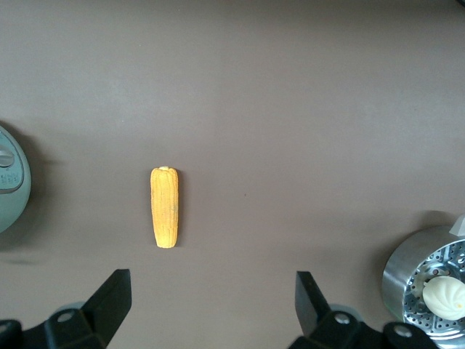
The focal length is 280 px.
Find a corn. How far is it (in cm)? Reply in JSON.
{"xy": [163, 177], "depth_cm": 51.4}
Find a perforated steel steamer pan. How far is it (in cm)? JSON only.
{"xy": [431, 254], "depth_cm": 47.9}
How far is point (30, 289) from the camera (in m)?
0.593
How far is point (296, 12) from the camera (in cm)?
51.4
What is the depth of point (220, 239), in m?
0.566
